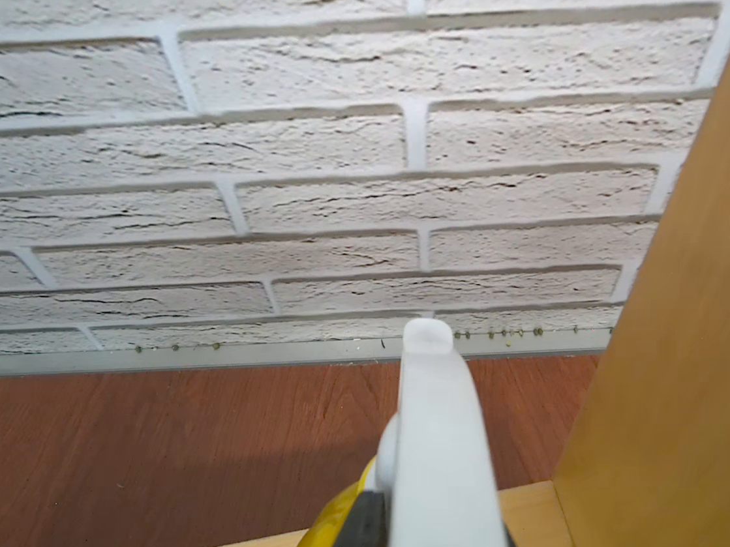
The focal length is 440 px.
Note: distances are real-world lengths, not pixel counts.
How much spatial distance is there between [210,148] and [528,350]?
307 millimetres

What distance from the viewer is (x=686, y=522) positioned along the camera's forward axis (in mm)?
110

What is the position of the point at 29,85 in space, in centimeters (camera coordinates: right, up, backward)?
(-19.2, 10.3, -28.4)

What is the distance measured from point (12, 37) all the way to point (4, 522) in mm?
313

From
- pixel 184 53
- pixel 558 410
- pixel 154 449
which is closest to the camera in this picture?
pixel 184 53

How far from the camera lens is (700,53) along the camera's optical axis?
0.23 meters

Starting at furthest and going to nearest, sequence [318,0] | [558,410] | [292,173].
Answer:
[558,410], [292,173], [318,0]

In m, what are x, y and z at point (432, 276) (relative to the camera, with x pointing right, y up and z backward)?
(0.060, -0.002, -0.372)

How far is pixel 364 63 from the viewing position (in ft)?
0.84

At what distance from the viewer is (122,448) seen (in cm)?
38.8

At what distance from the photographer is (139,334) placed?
0.45m

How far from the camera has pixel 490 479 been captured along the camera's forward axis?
7.4cm

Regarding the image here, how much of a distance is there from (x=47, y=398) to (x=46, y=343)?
58mm

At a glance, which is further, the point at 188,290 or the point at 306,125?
the point at 188,290

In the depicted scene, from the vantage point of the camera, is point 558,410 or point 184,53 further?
point 558,410

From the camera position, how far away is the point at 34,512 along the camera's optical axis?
0.36 metres

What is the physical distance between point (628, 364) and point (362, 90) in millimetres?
209

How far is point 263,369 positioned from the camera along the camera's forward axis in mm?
417

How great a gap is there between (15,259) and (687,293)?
1.495 feet

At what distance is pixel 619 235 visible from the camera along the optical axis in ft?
1.06

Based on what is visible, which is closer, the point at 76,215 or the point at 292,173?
the point at 292,173

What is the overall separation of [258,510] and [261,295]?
0.16m

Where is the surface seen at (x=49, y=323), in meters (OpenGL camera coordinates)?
(-0.281, -0.042, -0.445)
